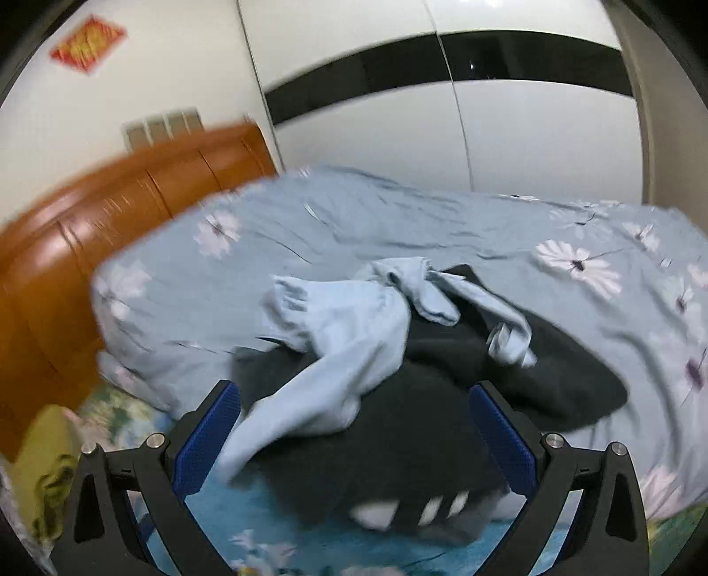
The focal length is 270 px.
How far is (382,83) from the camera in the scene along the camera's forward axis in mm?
1020

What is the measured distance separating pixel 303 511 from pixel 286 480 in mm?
28

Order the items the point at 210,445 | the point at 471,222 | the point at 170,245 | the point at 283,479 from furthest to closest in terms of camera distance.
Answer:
the point at 471,222
the point at 170,245
the point at 283,479
the point at 210,445

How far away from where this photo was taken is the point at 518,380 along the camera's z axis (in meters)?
0.216

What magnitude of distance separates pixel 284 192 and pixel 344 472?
0.977 metres

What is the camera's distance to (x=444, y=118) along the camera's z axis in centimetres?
102.8

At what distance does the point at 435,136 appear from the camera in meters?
1.098

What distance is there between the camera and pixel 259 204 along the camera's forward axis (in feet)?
2.773

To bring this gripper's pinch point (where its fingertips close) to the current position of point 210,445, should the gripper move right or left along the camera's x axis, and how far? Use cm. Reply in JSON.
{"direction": "left", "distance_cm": 5.0}

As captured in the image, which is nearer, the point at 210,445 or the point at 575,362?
the point at 210,445

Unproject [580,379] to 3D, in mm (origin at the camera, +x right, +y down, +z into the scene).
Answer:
(250, 81, 212)

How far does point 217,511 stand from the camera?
0.829 ft

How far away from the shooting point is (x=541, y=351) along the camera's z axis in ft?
0.846

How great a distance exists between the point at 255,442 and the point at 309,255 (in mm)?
679

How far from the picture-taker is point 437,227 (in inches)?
30.83

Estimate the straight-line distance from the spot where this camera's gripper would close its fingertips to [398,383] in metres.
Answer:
0.067

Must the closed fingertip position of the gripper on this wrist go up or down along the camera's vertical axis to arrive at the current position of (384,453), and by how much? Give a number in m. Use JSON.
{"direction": "down", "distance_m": 0.069}

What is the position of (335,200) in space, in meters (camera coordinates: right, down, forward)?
(-0.067, -0.396, 0.980)

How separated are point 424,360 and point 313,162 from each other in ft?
4.944

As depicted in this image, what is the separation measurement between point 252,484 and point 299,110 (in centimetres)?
166.7

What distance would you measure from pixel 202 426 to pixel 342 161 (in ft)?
4.992

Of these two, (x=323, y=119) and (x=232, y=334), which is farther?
(x=323, y=119)

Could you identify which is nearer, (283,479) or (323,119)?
(283,479)

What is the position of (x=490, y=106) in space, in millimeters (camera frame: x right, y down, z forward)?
(645, -931, 897)

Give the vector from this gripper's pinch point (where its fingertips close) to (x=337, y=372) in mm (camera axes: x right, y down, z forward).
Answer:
(-13, 14, 71)

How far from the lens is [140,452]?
52 millimetres

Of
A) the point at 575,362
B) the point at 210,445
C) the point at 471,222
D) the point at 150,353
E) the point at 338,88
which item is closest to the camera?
the point at 210,445
